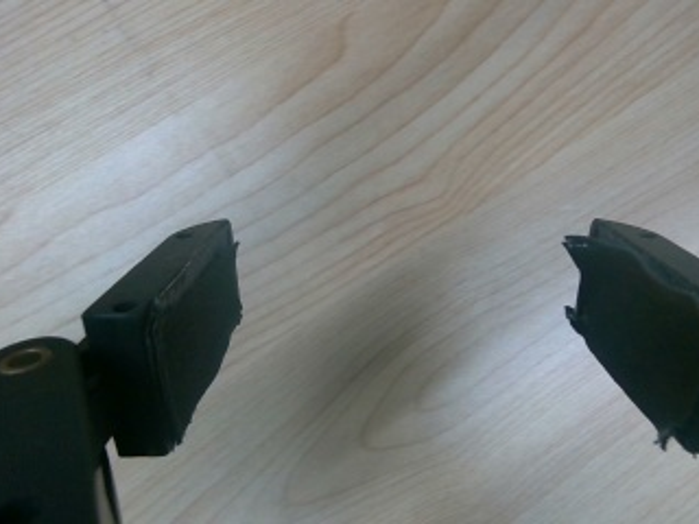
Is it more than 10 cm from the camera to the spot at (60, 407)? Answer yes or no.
no
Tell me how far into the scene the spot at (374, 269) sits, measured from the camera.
~16.1 cm
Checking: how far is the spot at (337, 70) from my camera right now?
~17.2 cm
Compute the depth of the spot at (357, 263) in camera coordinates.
~16.2 cm
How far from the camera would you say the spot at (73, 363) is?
~7.0 cm
